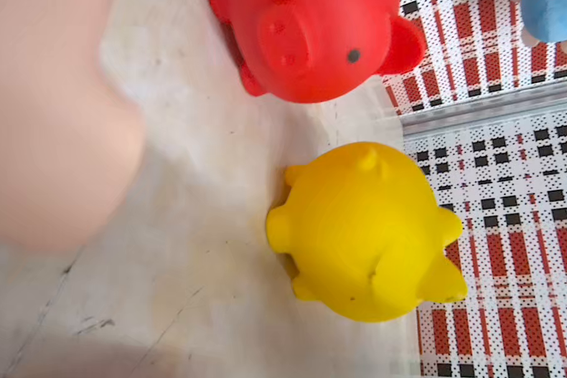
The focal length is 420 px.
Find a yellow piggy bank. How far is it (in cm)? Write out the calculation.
Position in the image: (363, 228)
Edge pixels: (341, 147), (389, 319)
Apparent size = sqrt((389 - 341)^2 + (319 - 147)^2) = 179 px
Actual size ≈ 10.8 cm
Depth = focal length * actual size / apparent size = 420 * 10.8 / 179 = 25.3 cm
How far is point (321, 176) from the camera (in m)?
0.269
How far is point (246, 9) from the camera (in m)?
0.229
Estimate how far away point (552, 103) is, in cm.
75.3
